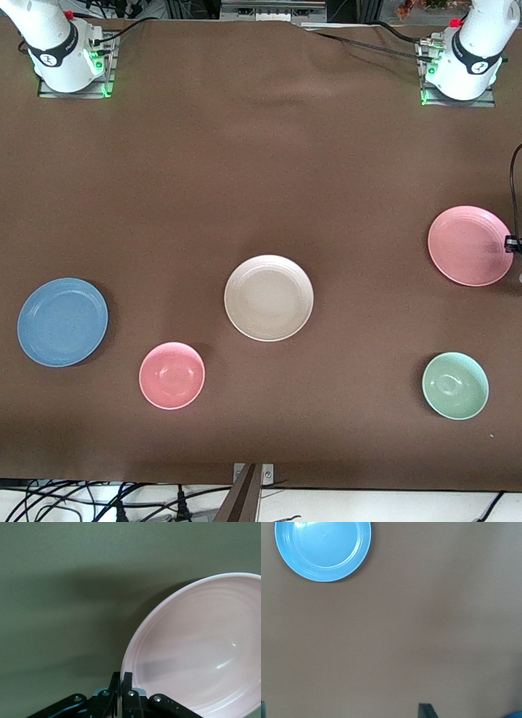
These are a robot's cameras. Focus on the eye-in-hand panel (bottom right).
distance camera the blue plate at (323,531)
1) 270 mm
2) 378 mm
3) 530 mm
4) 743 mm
3
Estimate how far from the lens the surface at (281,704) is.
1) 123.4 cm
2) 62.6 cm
2
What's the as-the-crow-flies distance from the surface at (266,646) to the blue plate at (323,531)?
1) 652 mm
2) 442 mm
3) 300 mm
3
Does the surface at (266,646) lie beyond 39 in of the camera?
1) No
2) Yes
1
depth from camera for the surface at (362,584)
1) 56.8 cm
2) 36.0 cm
1
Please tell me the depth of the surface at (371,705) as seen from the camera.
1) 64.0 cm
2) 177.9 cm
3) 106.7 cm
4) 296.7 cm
1
